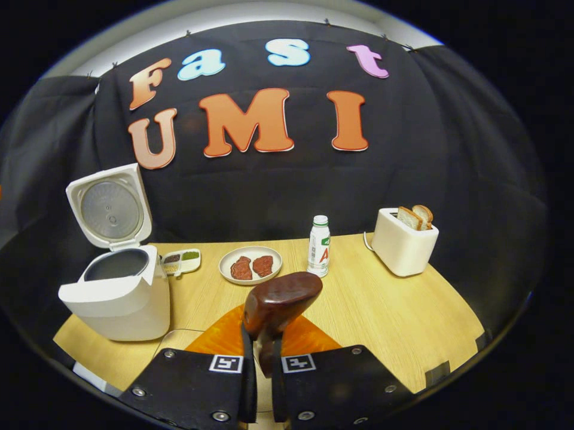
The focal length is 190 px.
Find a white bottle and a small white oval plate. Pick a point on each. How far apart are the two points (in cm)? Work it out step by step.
White bottle: at (318, 258), depth ≈ 49.4 cm
Small white oval plate: at (251, 251), depth ≈ 68.8 cm
Offset in the image plane ≈ 19.0 cm
Depth offset = 68.8 - 49.4 = 19.4 cm
Distance = √(offset in the image plane² + depth offset²) = √(19.0² + 19.4²) = 27.2 cm
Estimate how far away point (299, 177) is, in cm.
74.5
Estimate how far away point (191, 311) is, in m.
0.42
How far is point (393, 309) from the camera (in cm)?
32.3
